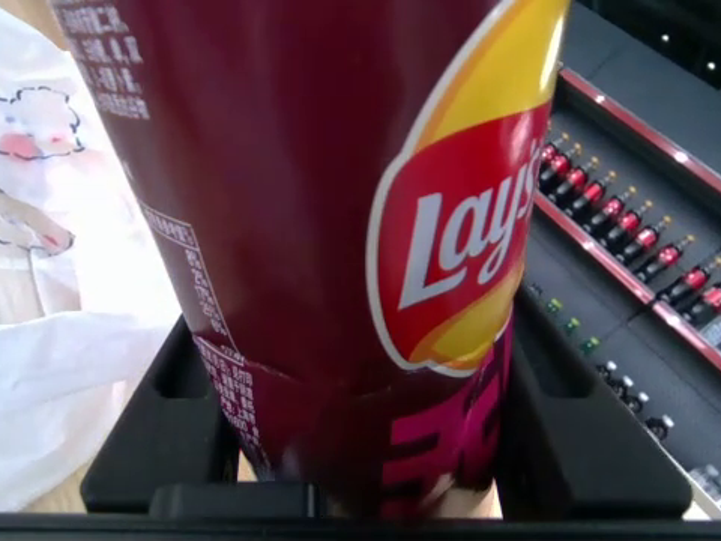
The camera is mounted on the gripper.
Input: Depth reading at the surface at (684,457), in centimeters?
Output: It's about 150.6 centimeters away.
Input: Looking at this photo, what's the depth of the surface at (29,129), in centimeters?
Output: Somewhere near 29.2 centimeters.
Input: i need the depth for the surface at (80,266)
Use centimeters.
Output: 27.0 centimeters, roughly.
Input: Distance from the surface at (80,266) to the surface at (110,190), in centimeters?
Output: The distance is about 5.6 centimeters.
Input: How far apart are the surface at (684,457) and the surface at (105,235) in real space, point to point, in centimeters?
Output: The distance is about 175.1 centimeters.
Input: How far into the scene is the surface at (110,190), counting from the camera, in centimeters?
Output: About 29.6 centimeters from the camera.
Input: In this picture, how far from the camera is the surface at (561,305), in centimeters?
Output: It's 174.4 centimeters away.
